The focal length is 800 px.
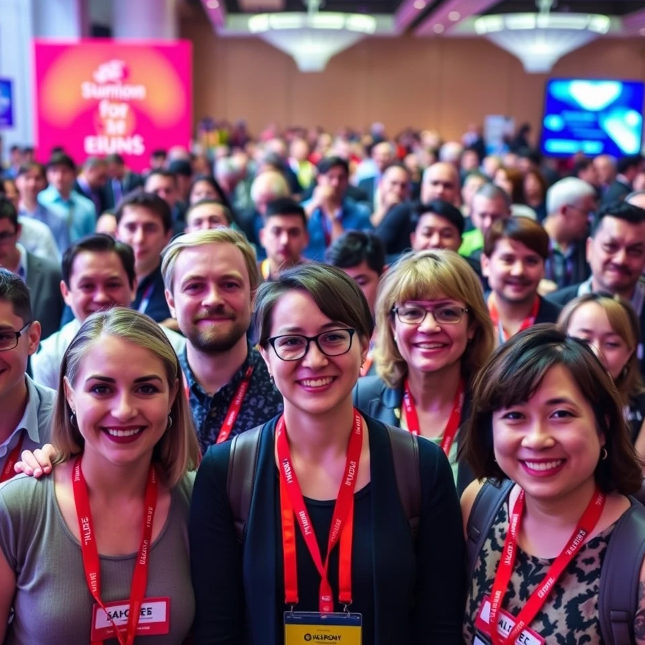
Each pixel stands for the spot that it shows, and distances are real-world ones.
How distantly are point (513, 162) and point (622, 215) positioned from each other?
7646mm

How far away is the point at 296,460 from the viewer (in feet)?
6.20

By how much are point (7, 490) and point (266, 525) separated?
60 cm

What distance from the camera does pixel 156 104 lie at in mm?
6945

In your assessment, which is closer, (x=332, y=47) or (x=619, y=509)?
(x=619, y=509)

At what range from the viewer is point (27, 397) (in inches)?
93.4

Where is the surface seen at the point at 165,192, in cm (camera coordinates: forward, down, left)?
(646, -105, 127)

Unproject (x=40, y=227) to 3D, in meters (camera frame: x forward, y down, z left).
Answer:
(5.47, -0.65, 1.93)

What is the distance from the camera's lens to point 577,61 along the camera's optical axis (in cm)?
2237

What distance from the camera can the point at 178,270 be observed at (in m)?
2.69

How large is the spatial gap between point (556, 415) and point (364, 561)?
0.53 metres

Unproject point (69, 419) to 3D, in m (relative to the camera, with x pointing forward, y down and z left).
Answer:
(1.96, 0.24, 0.62)

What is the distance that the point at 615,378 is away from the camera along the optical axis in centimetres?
297

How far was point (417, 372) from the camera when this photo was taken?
256cm

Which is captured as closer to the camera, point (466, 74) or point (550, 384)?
point (550, 384)

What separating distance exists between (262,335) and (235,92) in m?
22.4

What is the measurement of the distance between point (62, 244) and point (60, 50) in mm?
1673

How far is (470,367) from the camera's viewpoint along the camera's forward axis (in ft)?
8.47

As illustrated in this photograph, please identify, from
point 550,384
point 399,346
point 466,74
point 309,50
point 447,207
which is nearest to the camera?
point 550,384

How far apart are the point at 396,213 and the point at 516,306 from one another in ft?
8.19

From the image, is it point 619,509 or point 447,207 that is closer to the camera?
point 619,509

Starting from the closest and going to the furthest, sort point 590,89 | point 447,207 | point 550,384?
point 550,384 < point 447,207 < point 590,89

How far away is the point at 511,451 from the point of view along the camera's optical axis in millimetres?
1782
